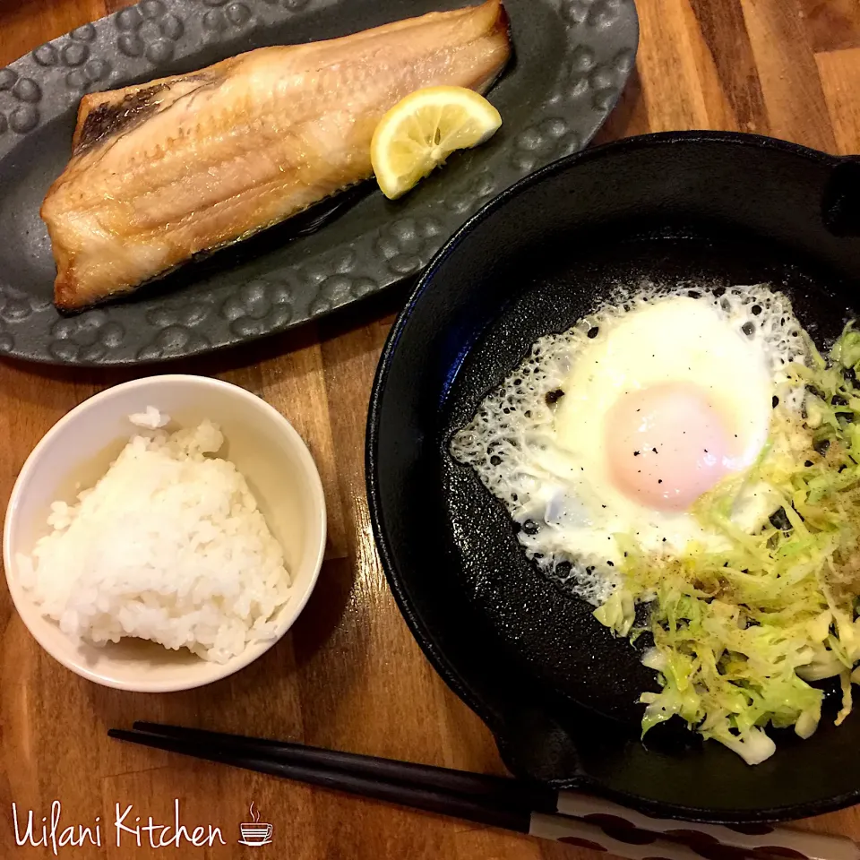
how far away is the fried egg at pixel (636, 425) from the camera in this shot The fried egg at pixel (636, 425) sits about 37.9 cm away.
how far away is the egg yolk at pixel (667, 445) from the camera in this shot The egg yolk at pixel (667, 445) sits about 37.6 cm away.
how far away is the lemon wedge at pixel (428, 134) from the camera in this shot The lemon wedge at pixel (428, 134) sits about 40.7 cm away.
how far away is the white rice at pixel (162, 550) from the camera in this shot The white rice at pixel (162, 550) sits about 35.8 cm away.
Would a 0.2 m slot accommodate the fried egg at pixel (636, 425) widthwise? yes
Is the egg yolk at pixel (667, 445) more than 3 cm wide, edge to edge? yes
